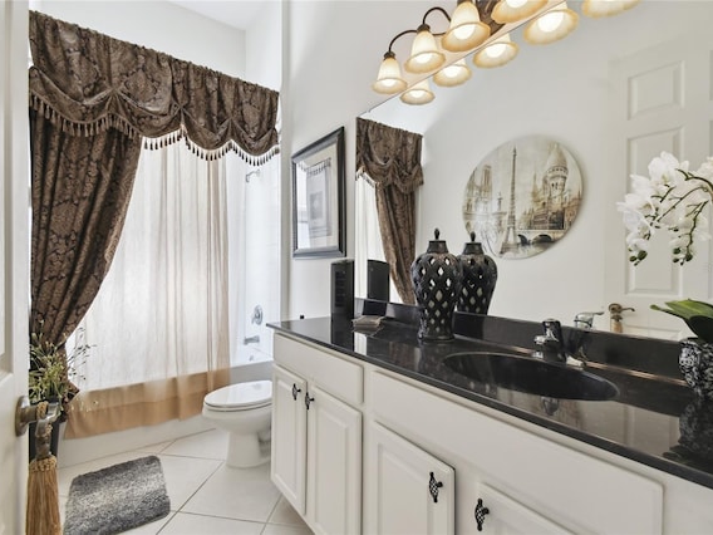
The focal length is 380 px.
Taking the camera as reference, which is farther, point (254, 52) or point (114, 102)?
point (254, 52)

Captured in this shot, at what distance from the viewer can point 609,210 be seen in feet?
3.67

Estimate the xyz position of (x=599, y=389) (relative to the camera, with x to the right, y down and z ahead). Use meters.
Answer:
(0.63, 0.32, 1.00)

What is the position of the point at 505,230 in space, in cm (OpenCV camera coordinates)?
(54, -14, 140)

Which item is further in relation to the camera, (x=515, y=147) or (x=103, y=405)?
(x=103, y=405)

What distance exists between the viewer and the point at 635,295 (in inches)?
42.3

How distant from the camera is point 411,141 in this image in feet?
5.79

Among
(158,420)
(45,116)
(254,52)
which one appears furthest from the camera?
(254,52)

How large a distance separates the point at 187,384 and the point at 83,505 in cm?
85

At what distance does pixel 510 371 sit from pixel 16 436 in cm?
124

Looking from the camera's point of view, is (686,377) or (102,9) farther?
(102,9)

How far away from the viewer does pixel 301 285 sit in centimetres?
260

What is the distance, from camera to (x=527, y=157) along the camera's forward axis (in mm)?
1330

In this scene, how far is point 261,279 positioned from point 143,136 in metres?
1.25

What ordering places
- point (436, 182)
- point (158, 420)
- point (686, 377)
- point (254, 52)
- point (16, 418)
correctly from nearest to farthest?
1. point (16, 418)
2. point (686, 377)
3. point (436, 182)
4. point (158, 420)
5. point (254, 52)

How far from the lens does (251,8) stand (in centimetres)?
284

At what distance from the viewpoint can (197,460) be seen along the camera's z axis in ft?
7.45

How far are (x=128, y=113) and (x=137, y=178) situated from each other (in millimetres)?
390

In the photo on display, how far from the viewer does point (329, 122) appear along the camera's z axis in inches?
90.7

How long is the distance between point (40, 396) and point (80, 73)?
1.79 m

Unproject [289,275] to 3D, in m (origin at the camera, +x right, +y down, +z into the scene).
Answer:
(-0.49, 0.06, 2.74)

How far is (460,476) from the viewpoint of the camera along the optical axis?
927mm

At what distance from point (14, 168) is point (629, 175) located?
143 cm
